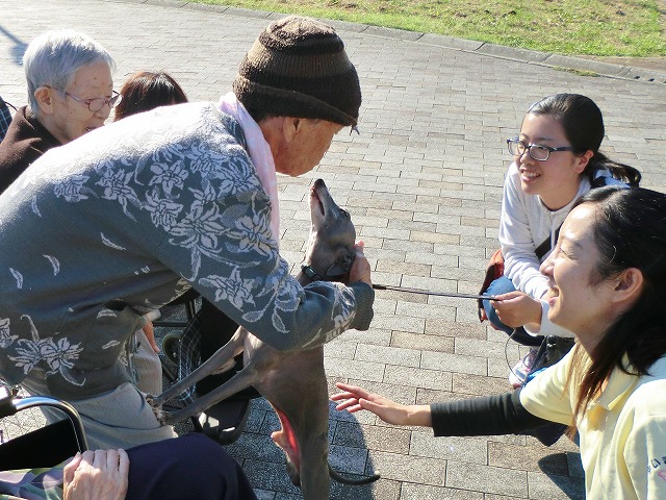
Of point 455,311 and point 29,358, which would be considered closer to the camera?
point 29,358

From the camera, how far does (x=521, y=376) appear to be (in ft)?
12.4

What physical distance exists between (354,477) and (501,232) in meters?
1.39

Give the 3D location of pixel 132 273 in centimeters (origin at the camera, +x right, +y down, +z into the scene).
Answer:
(-53, 6, 201)

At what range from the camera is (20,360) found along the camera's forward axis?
83.2 inches

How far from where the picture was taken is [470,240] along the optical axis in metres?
5.52

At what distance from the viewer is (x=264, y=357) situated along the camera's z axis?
266 centimetres

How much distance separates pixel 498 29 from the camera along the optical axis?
39.9 feet

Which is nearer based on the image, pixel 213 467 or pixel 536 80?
pixel 213 467

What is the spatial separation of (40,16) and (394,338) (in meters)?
10.3

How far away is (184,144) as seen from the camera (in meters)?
1.90

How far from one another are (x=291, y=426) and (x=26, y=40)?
961 centimetres

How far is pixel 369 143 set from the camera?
740 centimetres

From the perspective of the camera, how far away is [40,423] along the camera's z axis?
11.5 ft

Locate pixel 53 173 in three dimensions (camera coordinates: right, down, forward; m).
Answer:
(-0.73, -0.20, 1.98)

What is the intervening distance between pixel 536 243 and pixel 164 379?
1.98 meters

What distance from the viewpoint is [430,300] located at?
4.74 m

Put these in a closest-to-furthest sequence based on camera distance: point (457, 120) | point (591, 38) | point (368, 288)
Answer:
point (368, 288) → point (457, 120) → point (591, 38)

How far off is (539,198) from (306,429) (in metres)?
1.58

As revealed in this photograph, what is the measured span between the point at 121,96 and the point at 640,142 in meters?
5.81

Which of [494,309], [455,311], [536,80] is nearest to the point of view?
[494,309]

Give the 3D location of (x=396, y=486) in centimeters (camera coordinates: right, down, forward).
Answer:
(27, 101, 321)
